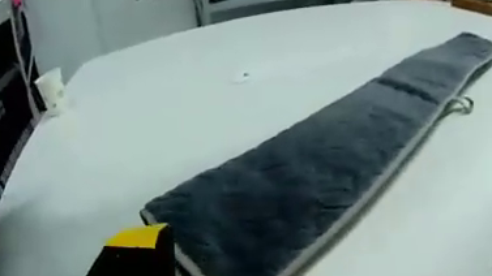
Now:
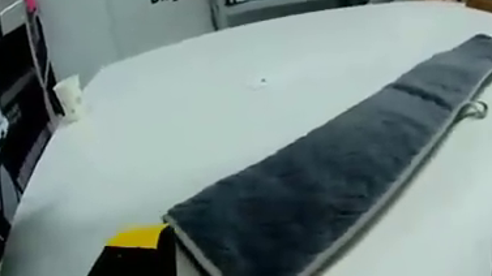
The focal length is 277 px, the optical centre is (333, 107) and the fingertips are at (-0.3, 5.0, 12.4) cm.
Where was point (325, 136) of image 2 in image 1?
[309, 129]
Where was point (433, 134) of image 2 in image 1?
[420, 128]
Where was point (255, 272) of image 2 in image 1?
[237, 270]
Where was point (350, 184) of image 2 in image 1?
[335, 178]
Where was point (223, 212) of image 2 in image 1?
[203, 207]
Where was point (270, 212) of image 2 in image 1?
[253, 208]
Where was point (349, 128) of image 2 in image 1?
[333, 121]
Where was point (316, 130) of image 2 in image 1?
[300, 124]
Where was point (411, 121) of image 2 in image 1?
[398, 115]
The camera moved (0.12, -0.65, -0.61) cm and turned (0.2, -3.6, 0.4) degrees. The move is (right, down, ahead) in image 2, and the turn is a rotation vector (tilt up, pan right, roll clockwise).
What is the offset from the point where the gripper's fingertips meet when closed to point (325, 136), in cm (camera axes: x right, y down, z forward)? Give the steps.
Match in image 1: (309, 129)
Lens distortion: small
Without the rotation = (309, 129) rotated by (-0.2, 3.6, -0.4) degrees = (327, 130)
Parallax in y = 130 - 136 = -6 px, too small to triangulate
Estimated depth ≈ 30.0 cm
Right of the camera = (x - centre x) * depth / focal length = (325 - 333) * 30.0 / 277 = -0.9 cm
Down from the camera = (y - centre y) * depth / focal length = (136 - 107) * 30.0 / 277 = 3.1 cm
From the fingertips = (right, down, depth) - fingertips = (-0.9, 3.1, 30.0) - (-0.3, 5.0, 12.4) = (-0.6, -1.9, 17.6) cm
Would the fingertips close on that exact spot? no
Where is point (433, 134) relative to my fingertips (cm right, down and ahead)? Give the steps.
Match in image 1: (420, 128)
Lens distortion: small
Without the rotation = (420, 128) rotated by (-0.2, 3.6, -0.4) degrees = (440, 129)
Parallax in x = 440 - 433 = 7 px, too small to triangulate
Estimated depth ≈ 29.4 cm
Right of the camera ≈ 11.2 cm
Down from the camera ≈ 3.0 cm
From the fingertips = (right, down, depth) - fingertips = (11.2, 3.0, 29.4) - (-0.3, 5.0, 12.4) = (11.5, -2.0, 17.0) cm
Would the fingertips close on that exact spot? no
